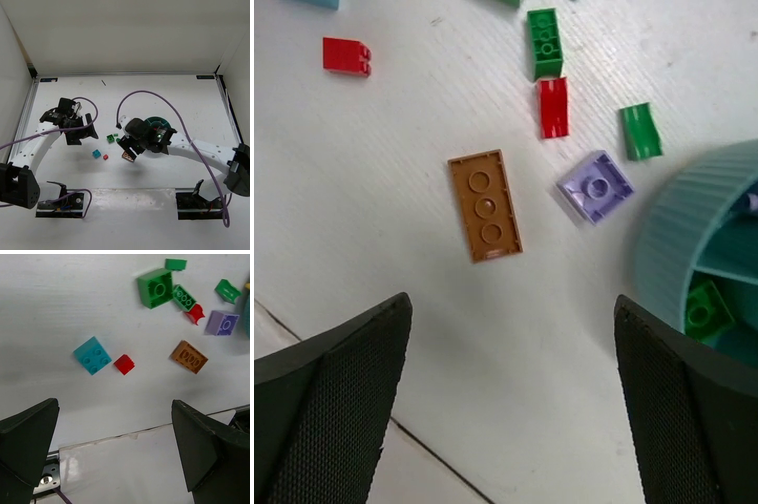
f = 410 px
From the lens, the spot at (498, 436) is about 301 millimeters away.
Depth comparison of the table located at (318, 210) and the teal bowl located at (671, 225): the farther is the table.
As far as I can tell, the spot at (382, 368) is 122 millimeters from the camera.
The brown plate located at (485, 204) lies at roughly 254 millimeters from the camera.
A string stretched from the spot at (382, 368) to the lilac brick located at (596, 186) would measure 168 millimeters.
The brown plate located at (485, 204) and the table located at (318, 210) sit about 103 millimeters from each other.
In this image, the depth of the green brick located at (707, 309) is roughly 225 millimeters.
The z-distance from the camera to the lilac brick located at (596, 186) is 243 millimeters.
